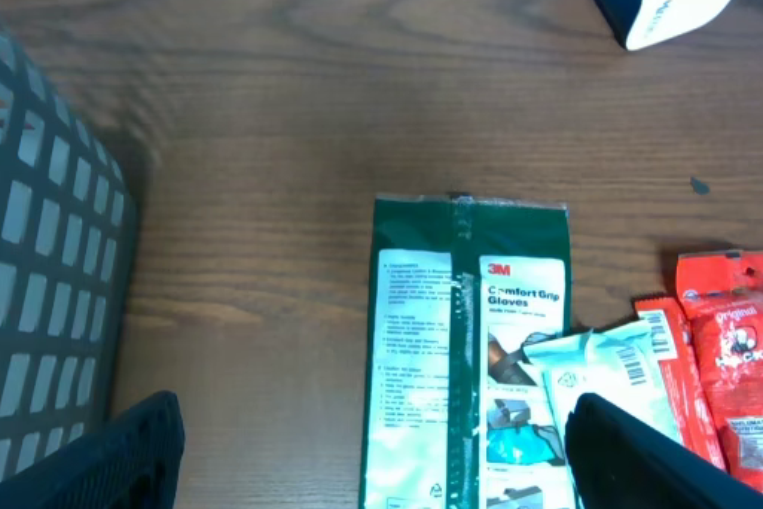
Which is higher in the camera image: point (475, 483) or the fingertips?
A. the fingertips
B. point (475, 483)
A
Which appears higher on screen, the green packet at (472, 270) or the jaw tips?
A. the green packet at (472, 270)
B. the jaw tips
A
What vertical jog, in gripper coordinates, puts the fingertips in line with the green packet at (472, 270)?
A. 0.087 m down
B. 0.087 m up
A
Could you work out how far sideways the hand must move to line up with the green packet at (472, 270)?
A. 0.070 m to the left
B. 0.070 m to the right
B
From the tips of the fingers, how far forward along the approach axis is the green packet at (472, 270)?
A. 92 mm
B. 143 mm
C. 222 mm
C
